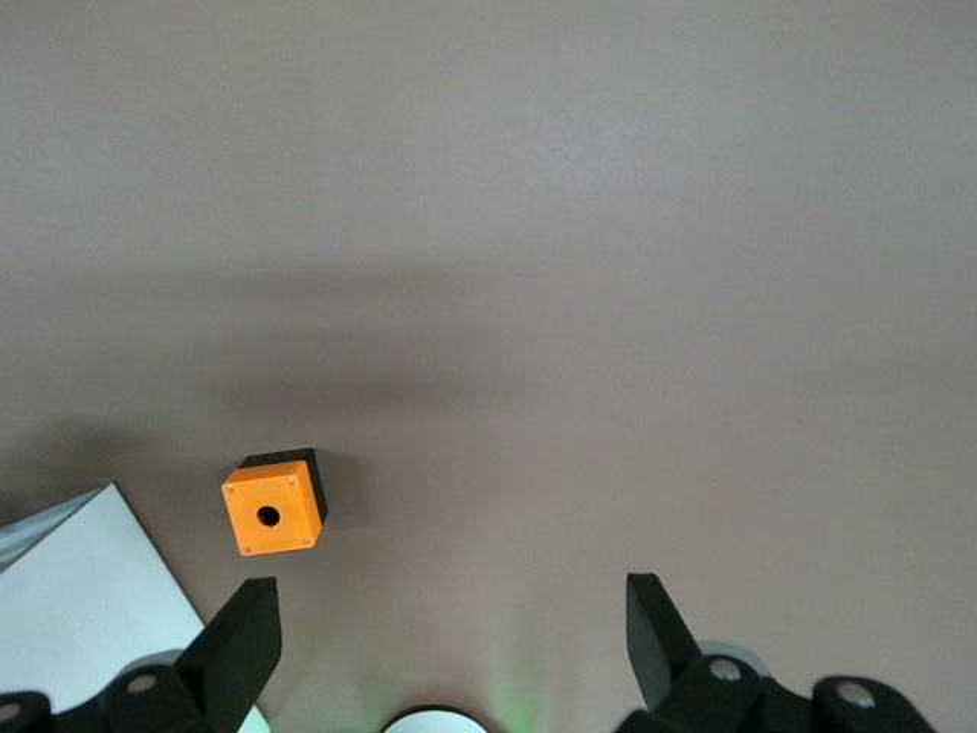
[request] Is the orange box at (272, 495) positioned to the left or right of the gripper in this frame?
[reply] Left, no doubt.
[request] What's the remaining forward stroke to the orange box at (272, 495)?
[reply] It's 38 cm.
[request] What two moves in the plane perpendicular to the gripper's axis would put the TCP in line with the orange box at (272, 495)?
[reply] It's 19 cm left and 10 cm down in the gripper's frame.
